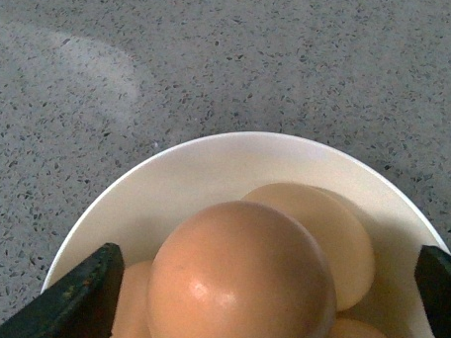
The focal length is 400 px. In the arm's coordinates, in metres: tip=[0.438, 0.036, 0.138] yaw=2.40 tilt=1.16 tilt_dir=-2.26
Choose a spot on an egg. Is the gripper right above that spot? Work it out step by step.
Egg: pixel (239, 297)
Where the gripper would land: (262, 256)
Gap right in the image ≈ -0.004 m
Gap up in the image ≈ -0.018 m
Image right, in the arm's axes = (cos(yaw), sin(yaw)) = (cos(2.40), sin(2.40)) = (-0.737, 0.675)
Image up, in the arm's axes = (-sin(yaw), cos(yaw)) = (-0.675, -0.737)
Move = gap right · image right + gap up · image up = -0.004 · (-0.737, 0.675) + (-0.018) · (-0.675, -0.737) = (0.015, 0.011) m
Goal = tip + move = (0.438, 0.036) + (0.015, 0.011) = (0.453, 0.047) m
Length of the move = √(0.015² + 0.011²) = 0.019 m
Lined up (within 0.02 m)? 0.019 < 0.02, so yes
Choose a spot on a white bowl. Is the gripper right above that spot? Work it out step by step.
White bowl: pixel (210, 158)
Where the gripper would land: (262, 256)
Gap right in the image ≈ -0.017 m
Gap up in the image ≈ 0.043 m
Image right, in the arm's axes = (cos(yaw), sin(yaw)) = (cos(2.40), sin(2.40)) = (-0.737, 0.675)
Image up, in the arm's axes = (-sin(yaw), cos(yaw)) = (-0.675, -0.737)
Move = gap right · image right + gap up · image up = -0.017 · (-0.737, 0.675) + 0.043 · (-0.675, -0.737) = (-0.016, -0.043) m
Goal = tip + move = (0.438, 0.036) + (-0.016, -0.043) = (0.422, -0.007) m
Length of the move = √((-0.016)² + (-0.043)²) = 0.046 m
Lined up (within 0.02 m)? 0.046 ≥ 0.02, so no
